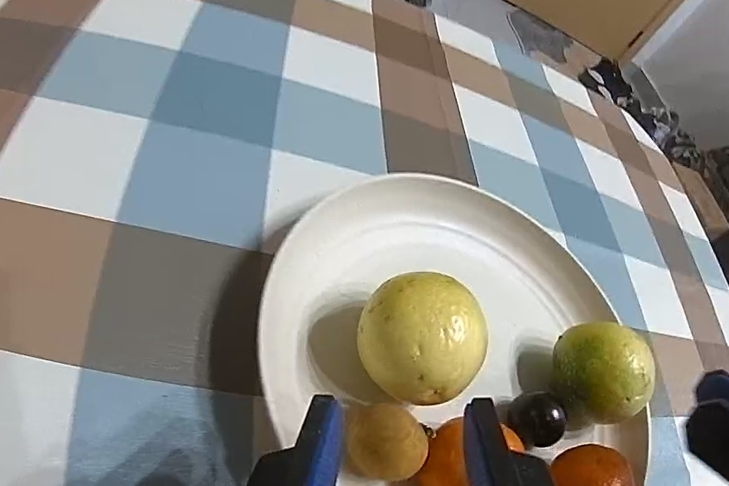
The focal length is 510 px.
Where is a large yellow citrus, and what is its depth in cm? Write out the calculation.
Location: (423, 335)
Endpoints: (422, 271), (422, 406)
Size in the image = 406 - 271 = 135 px
Physical size ≈ 4.8 cm
Depth = focal length * physical size / size in the image = 510 * 4.8 / 135 = 18.1 cm
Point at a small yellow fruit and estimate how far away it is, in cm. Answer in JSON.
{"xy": [385, 440], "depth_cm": 16.4}
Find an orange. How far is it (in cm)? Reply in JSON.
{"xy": [448, 481], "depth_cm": 16.5}
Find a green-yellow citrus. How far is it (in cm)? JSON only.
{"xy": [604, 372], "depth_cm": 21.3}
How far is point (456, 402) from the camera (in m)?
0.213
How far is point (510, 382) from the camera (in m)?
0.235
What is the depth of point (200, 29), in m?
0.275
